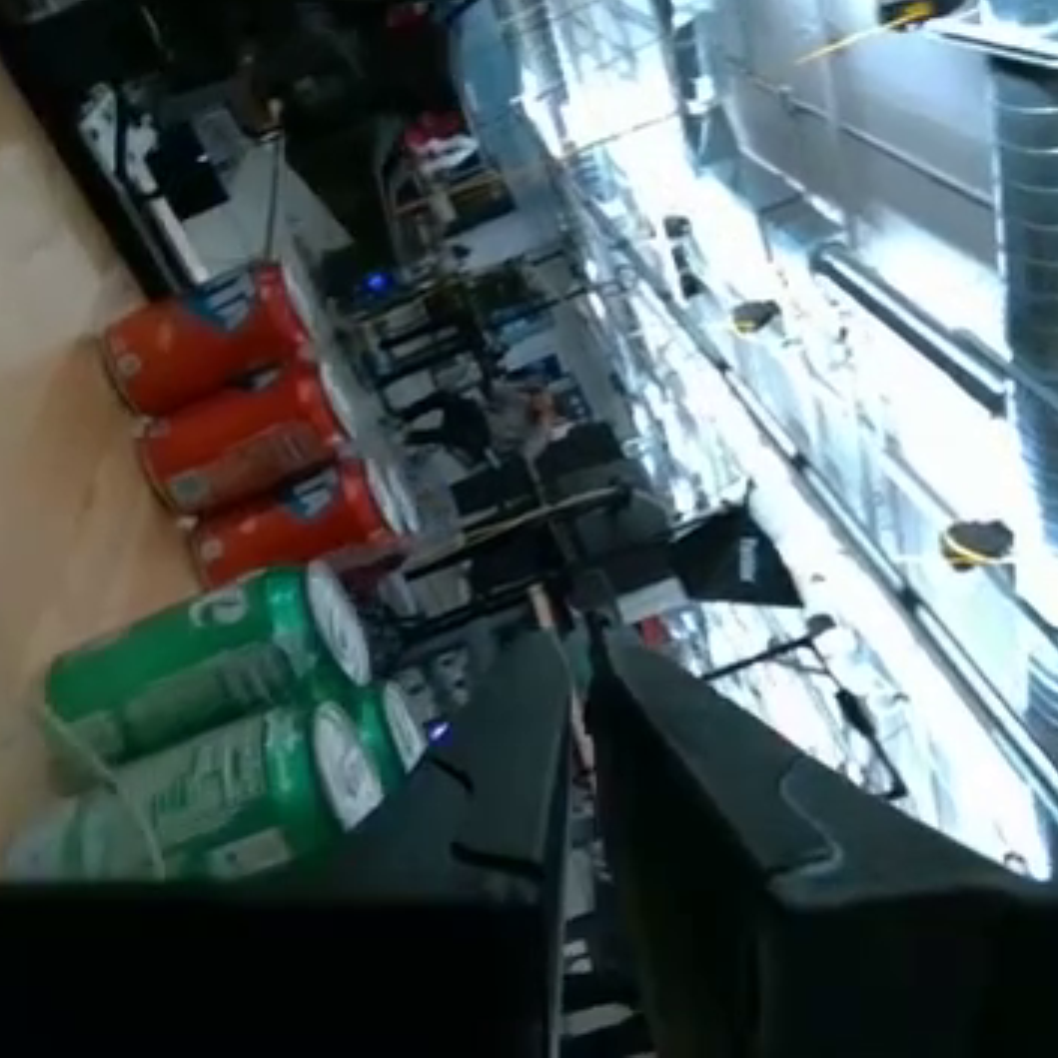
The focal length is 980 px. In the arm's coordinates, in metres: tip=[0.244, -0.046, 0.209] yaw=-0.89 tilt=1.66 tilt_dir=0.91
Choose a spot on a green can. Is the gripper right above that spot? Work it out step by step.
Green can: pixel (220, 657)
Spot straight below the gripper: left of the image
Gap right in the image ≈ 0.021 m
Gap up in the image ≈ 0.255 m
Image right, in the arm's axes = (cos(yaw), sin(yaw)) = (cos(-0.89), sin(-0.89)) = (0.629, -0.777)
Image up, in the arm's axes = (-sin(yaw), cos(yaw)) = (0.777, 0.629)
Move = gap right × image right + gap up × image up = 0.021 × (0.629, -0.777) + 0.255 × (0.777, 0.629) = (0.211, 0.144) m
New position = tip + move = (0.244, -0.046) + (0.211, 0.144) = (0.455, 0.098) m
Length of the move = √(0.211² + 0.144²) = 0.255 m
Lined up (within 0.02 m)? 0.255 ≥ 0.02, so no
